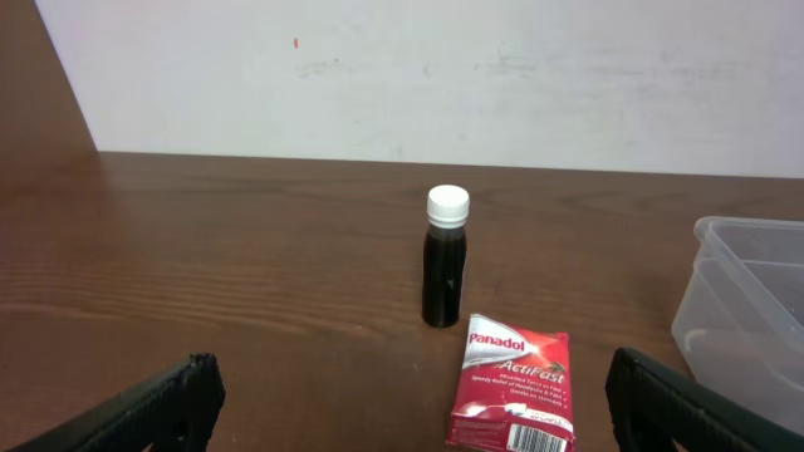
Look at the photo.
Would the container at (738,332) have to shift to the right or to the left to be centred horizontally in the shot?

left

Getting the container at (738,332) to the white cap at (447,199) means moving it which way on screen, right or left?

left

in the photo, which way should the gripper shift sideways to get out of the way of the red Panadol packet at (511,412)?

left

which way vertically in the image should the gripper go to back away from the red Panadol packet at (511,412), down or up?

up

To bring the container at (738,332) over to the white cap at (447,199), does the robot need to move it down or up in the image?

up

